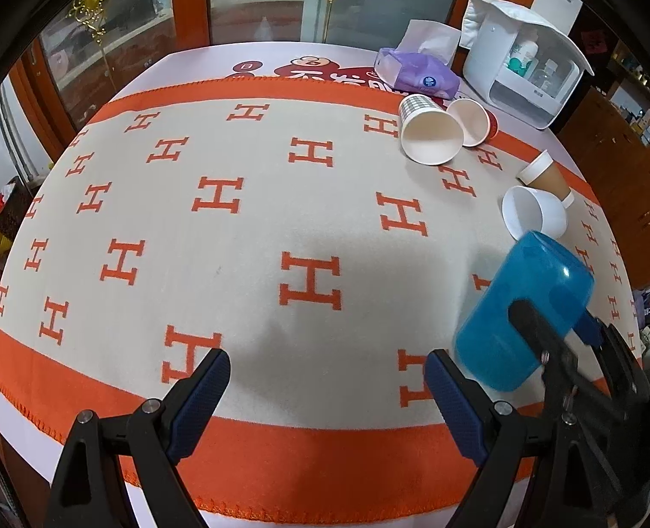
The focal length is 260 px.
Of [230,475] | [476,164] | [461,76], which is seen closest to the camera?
[230,475]

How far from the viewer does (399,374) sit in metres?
0.18

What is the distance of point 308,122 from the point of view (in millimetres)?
294

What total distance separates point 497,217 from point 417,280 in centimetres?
15.7

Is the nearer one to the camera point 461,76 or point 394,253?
point 394,253

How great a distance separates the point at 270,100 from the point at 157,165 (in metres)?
0.18

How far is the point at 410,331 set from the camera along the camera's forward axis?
19.1cm

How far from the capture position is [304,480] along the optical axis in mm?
134

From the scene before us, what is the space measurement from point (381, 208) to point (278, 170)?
4.24 inches

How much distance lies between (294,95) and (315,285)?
293 mm

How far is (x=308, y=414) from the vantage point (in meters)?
0.16

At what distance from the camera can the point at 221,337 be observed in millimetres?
173

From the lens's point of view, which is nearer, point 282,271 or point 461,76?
point 282,271

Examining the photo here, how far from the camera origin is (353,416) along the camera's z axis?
0.522 feet

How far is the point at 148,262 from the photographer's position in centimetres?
19.1

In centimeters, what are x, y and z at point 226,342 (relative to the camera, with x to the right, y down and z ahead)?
(-7.0, 5.5, 17.2)

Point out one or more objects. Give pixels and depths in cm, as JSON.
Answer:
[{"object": "cloth", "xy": [248, 265], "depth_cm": 20.1}]

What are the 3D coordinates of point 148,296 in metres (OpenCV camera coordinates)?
(-0.143, 0.024, 0.178)
